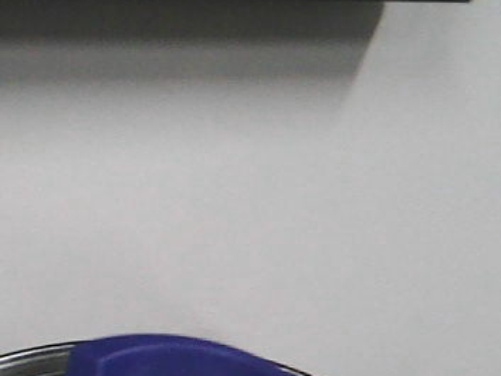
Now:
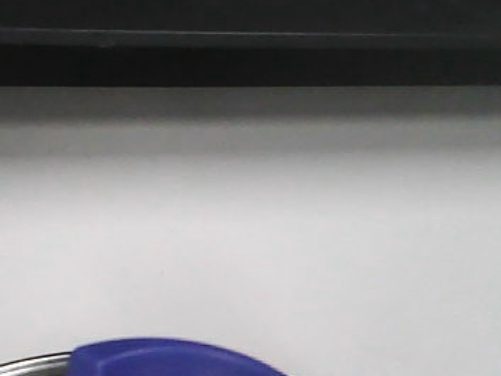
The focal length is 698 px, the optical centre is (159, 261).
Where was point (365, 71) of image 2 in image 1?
out of view
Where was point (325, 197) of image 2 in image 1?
[118, 131]
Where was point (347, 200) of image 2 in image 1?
[142, 134]
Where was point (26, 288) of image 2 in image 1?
out of view
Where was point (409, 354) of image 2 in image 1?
[222, 296]
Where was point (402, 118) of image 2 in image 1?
[194, 42]
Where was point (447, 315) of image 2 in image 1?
[257, 255]
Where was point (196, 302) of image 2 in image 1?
out of view
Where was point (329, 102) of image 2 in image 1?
[112, 23]
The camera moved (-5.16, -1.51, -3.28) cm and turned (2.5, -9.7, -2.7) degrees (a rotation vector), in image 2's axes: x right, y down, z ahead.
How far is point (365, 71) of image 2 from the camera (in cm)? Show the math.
Same point in image 1: out of view, so can't triangulate
Depth: about 31.5 cm
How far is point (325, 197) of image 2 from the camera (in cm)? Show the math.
Same point in image 1: (118, 131)
Lens distortion: small
With the camera's turn undone = (118, 131) rotated by (-2.5, 9.7, 2.7) degrees = (242, 163)
Shift in x = 242 - 325 = -83 px
Pixels from centre = 242 - 159 = 83 px
Depth = (focal length * move right - pixels from centre * move ahead) / shift = (698 * (-5.16) - 83 * (-3.28)) / (-83) = (-3601.68 - (-272.24)) / (-83) = -3329.44 / (-83) = 40.1 cm
